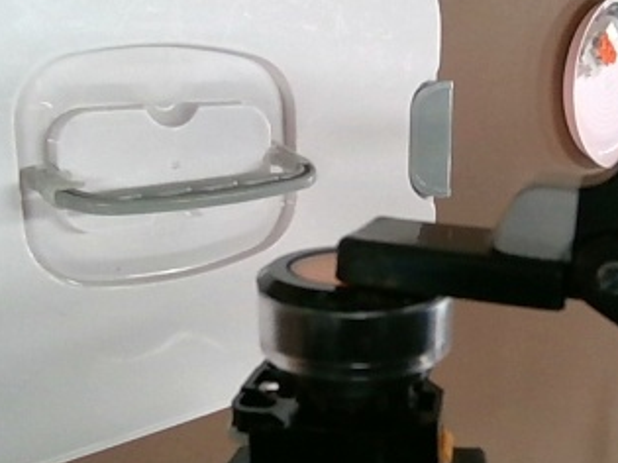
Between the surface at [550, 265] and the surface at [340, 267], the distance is 0.04 m.
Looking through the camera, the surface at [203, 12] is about 0.32 m away.
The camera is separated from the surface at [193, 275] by 0.35 m.
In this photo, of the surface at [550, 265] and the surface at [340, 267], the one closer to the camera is the surface at [550, 265].
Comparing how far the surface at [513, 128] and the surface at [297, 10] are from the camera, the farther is the surface at [513, 128].
